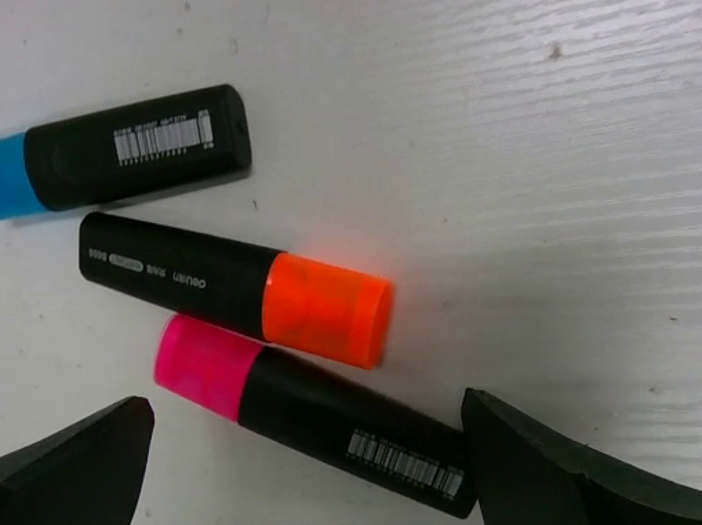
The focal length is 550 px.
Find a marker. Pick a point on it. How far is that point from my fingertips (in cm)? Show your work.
Where the fingertips would meet: at (306, 405), depth ≈ 14.9 cm
Marker: at (277, 396), depth ≈ 16.2 cm
Forward = object depth - fingertip depth = 16.2 - 14.9 = 1.3 cm
Right of the fingertips ≈ -0.9 cm
Down from the fingertips ≈ -0.1 cm
Distance = √(forward² + right² + down²) = √(1.3² + (-0.9)² + (-0.1)²) = 1.6 cm
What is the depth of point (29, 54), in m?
0.182
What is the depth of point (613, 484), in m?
0.081
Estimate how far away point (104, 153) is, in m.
0.163
